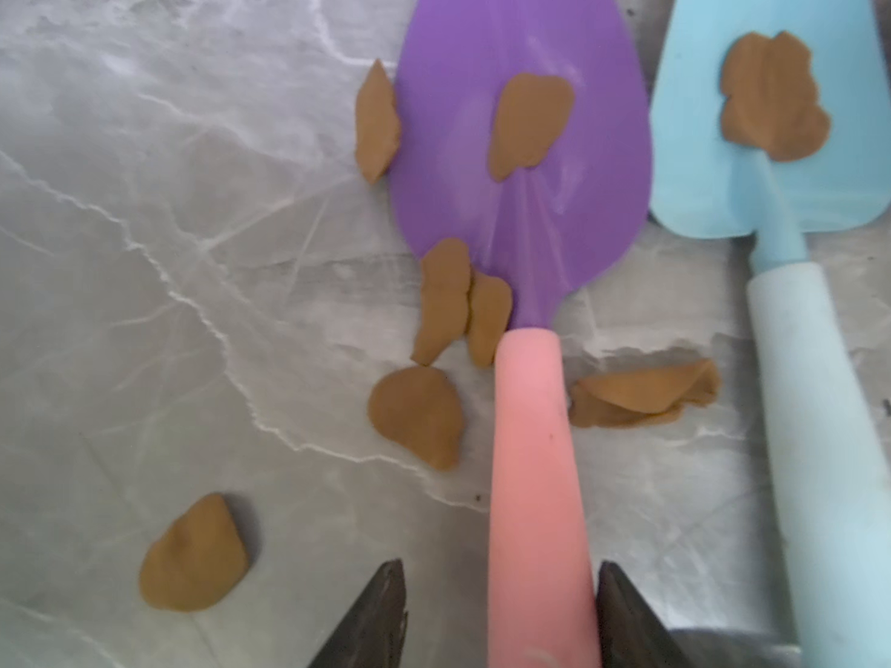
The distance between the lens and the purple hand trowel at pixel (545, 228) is 11.4 centimeters.
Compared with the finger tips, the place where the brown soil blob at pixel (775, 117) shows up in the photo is higher.
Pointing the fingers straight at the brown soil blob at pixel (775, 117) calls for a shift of 8.0 centimeters right and 9.4 centimeters up.
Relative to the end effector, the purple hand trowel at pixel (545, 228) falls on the right.
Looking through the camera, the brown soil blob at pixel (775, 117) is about 11.6 centimeters away.
